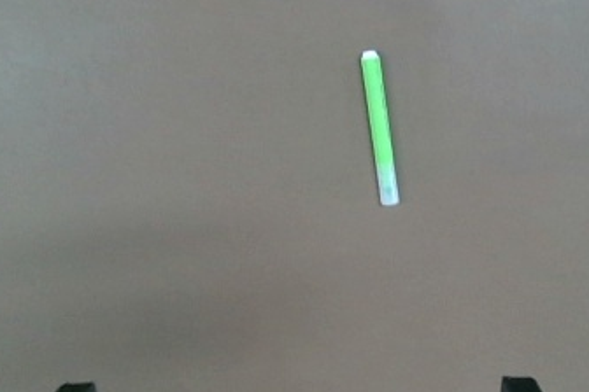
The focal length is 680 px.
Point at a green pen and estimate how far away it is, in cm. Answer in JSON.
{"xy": [369, 62], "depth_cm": 57.9}
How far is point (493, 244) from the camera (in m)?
0.592
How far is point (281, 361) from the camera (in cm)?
60.6
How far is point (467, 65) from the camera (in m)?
0.580
